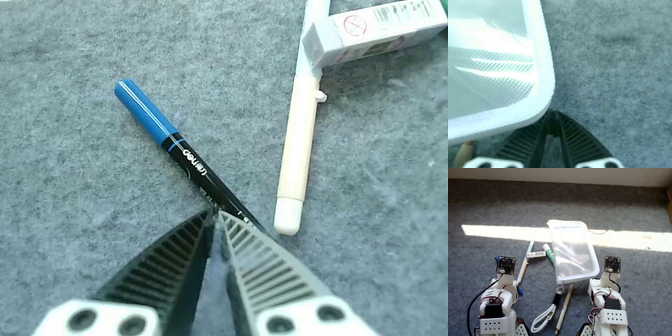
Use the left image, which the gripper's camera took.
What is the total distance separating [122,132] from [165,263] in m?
0.088

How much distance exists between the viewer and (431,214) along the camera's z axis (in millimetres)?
135

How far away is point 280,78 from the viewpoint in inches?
6.30

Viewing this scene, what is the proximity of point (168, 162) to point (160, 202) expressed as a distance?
20 millimetres

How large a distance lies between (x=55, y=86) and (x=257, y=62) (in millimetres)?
114

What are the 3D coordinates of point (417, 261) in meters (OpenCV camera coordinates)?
(0.081, 0.038, 0.131)

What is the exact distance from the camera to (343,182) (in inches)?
5.64

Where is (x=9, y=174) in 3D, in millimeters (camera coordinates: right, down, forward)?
(-115, 3, 171)

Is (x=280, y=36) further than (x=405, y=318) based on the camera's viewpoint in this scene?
Yes

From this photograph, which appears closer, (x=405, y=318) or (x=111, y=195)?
(x=405, y=318)

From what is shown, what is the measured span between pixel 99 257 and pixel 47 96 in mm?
96

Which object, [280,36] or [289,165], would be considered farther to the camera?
[280,36]

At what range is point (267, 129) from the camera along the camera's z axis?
0.508ft

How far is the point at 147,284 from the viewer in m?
0.093

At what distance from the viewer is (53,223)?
0.160 metres

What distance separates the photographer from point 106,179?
16.2 centimetres

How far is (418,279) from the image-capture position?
13.0 centimetres

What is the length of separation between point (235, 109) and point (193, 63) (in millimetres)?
35

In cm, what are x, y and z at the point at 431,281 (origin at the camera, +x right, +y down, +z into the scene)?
(8.5, 4.6, 12.9)

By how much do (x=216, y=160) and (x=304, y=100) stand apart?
1.97 inches

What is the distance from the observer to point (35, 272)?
156 millimetres
